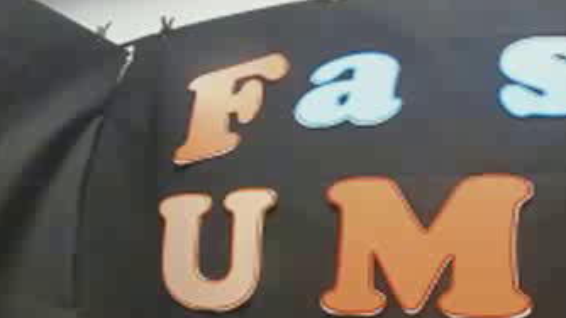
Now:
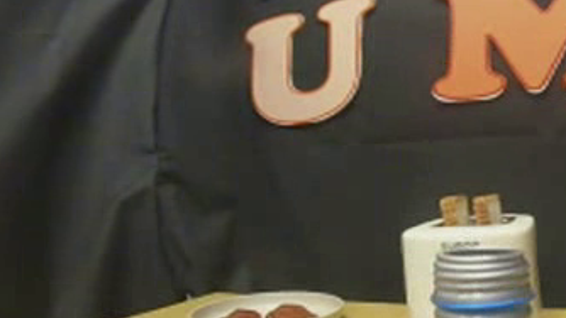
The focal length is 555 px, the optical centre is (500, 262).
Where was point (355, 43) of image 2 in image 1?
[255, 239]
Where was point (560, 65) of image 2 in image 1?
[434, 288]
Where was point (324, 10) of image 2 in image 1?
[230, 199]
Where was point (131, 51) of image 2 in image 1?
[57, 203]
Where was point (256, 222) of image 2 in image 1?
out of view
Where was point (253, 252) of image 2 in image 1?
out of view
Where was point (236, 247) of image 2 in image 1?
out of view
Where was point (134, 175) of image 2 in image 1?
out of view
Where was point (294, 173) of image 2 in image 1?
out of view
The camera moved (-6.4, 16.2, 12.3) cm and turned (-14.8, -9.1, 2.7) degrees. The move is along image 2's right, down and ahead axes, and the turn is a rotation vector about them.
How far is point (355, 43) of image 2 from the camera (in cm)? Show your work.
In image 1: (255, 239)
Lens distortion: too large to triangulate
Depth by eye ≈ 95.2 cm
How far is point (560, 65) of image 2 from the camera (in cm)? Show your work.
In image 1: (434, 288)
Lens distortion: too large to triangulate
Depth by eye ≈ 86.2 cm
